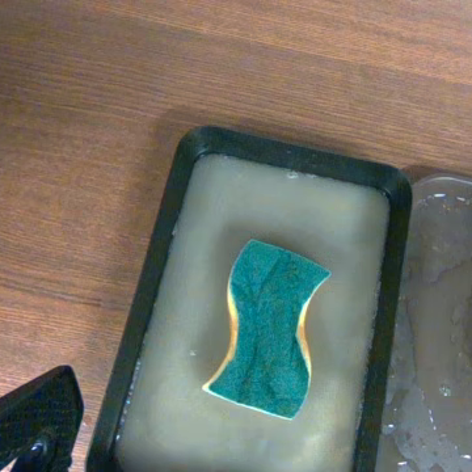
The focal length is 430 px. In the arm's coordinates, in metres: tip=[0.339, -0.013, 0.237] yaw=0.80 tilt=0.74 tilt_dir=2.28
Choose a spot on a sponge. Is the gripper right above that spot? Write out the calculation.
Sponge: at (261, 378)
Spot straight below the gripper: (267, 369)
Gap right in the picture ≈ -0.004 m
Gap up in the picture ≈ -0.006 m
Picture right, in the arm's axes = (cos(yaw), sin(yaw)) = (cos(0.80), sin(0.80)) = (0.697, 0.717)
Picture up, in the arm's axes = (-sin(yaw), cos(yaw)) = (-0.717, 0.697)
Move = gap right × picture right + gap up × picture up = -0.004 × (0.697, 0.717) + (-0.006) × (-0.717, 0.697) = (0.002, -0.007) m
Target = tip + move = (0.339, -0.013) + (0.002, -0.007) = (0.341, -0.020) m
Distance to move = √(0.002² + (-0.007)²) = 0.007 m
Lined up (within 0.02 m)? 0.007 < 0.02, so yes
